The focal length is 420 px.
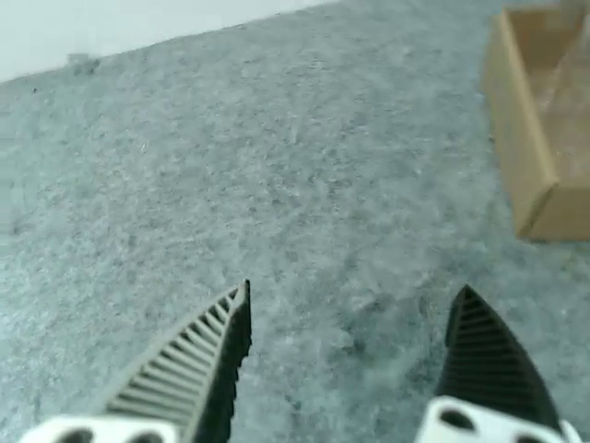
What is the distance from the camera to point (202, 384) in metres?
0.085

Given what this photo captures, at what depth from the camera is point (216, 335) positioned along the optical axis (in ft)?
0.324

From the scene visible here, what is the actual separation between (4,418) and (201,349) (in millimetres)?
195

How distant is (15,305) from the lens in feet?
0.833

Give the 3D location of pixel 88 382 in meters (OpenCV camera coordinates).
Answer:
(-0.108, 0.083, 0.220)

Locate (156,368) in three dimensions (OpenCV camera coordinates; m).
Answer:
(-0.029, 0.030, 0.088)

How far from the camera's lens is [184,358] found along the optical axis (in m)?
0.091

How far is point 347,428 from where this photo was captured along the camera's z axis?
7.50 inches

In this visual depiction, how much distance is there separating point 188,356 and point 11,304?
8.76 inches

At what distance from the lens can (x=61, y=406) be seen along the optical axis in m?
0.218

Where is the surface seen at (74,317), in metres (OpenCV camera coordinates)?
(-0.129, 0.054, 0.244)

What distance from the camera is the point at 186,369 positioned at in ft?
0.289

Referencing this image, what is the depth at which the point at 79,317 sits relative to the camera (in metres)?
0.244

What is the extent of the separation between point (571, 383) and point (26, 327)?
0.938 feet

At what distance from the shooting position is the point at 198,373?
8.7 centimetres
